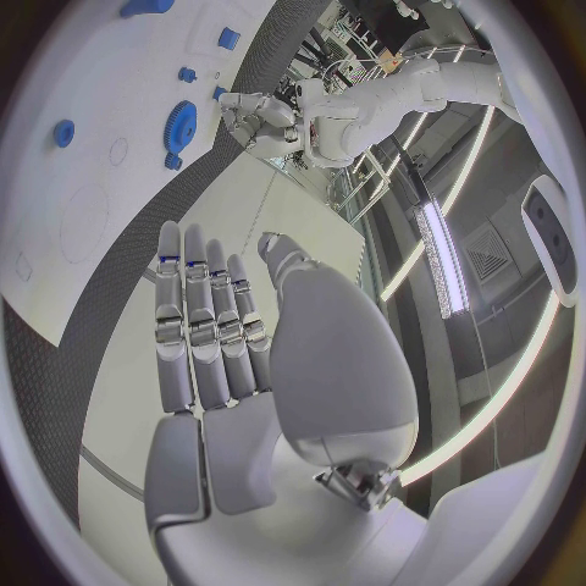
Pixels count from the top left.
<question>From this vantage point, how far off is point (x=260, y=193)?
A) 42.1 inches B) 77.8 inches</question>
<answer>A</answer>
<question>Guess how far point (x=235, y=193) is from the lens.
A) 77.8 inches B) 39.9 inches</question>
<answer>B</answer>
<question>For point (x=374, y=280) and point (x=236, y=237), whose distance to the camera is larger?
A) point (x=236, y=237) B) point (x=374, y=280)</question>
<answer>B</answer>
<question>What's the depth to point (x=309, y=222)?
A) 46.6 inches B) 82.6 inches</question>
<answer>A</answer>
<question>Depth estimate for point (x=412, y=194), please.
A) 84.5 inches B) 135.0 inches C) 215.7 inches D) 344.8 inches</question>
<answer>A</answer>
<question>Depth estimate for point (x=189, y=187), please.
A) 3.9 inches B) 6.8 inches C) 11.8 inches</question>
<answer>C</answer>
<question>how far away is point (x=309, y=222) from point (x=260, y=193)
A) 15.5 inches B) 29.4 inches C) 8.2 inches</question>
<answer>A</answer>
